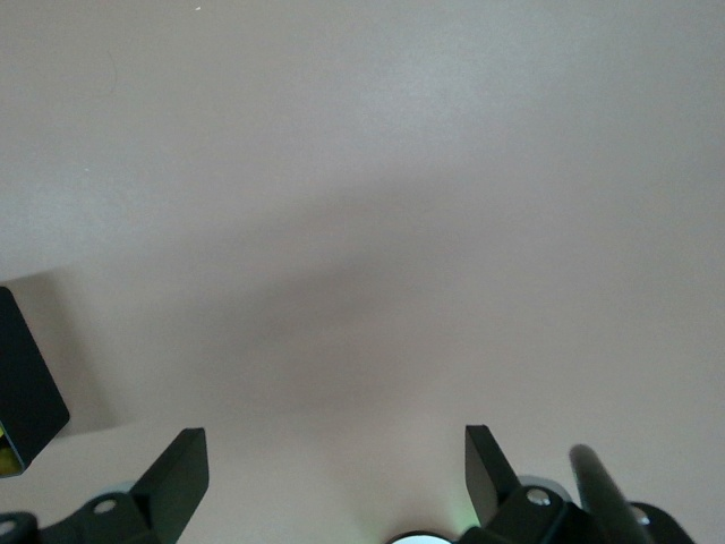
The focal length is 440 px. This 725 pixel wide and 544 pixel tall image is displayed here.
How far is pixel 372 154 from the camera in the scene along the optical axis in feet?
1.72

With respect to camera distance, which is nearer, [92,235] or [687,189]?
[687,189]

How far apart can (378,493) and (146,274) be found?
1.537 ft

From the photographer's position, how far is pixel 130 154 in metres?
0.54

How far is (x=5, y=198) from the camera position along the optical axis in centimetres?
56.3

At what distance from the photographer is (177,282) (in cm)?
58.5

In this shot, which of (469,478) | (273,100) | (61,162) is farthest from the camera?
(61,162)

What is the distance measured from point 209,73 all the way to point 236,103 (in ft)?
0.15

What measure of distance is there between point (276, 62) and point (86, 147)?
262 mm

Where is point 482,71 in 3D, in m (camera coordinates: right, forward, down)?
(0.131, 0.490, -0.227)

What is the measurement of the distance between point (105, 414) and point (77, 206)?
313 millimetres

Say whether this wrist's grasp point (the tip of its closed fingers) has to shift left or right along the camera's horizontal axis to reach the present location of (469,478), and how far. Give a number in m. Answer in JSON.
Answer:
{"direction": "right", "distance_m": 0.045}

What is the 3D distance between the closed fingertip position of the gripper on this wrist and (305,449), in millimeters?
536

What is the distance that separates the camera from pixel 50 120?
53.1cm

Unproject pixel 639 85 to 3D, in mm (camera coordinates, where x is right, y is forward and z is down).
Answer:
(307, 486, -211)

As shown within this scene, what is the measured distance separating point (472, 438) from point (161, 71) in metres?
0.54

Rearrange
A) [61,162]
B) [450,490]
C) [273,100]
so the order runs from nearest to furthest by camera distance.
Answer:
1. [273,100]
2. [61,162]
3. [450,490]

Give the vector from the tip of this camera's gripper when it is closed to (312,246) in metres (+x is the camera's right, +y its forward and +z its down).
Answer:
(-0.057, 0.397, -0.095)

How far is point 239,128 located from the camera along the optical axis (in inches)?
20.57

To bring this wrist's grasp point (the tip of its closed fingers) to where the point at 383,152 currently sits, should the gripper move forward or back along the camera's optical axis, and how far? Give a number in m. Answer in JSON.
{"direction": "forward", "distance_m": 0.358}

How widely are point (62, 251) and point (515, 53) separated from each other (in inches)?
24.31

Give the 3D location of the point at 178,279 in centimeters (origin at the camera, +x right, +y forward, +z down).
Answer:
(-25.0, 58.4, 0.7)

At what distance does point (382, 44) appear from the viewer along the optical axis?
0.49 m

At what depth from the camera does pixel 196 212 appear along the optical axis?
0.56 metres

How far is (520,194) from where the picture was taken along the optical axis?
52.8 cm

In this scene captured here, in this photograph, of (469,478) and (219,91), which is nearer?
(469,478)

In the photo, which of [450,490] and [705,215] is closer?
[705,215]
